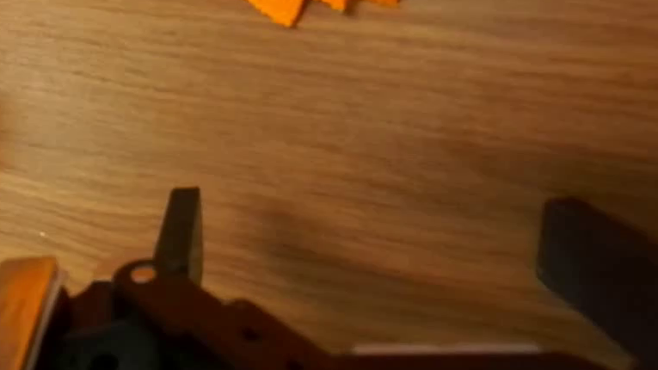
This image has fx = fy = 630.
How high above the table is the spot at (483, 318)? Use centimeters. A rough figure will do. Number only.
0
